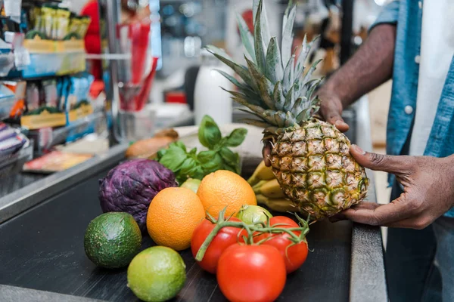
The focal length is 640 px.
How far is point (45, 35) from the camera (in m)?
1.14
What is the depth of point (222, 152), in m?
1.13
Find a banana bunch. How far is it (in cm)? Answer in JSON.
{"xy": [269, 190], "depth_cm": 107.2}
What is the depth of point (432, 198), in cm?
93.7
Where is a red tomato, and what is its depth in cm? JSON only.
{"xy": [284, 242], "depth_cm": 82.2}
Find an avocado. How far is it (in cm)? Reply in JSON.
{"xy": [113, 240], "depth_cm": 83.9}
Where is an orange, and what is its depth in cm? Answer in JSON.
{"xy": [174, 217], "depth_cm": 89.4}
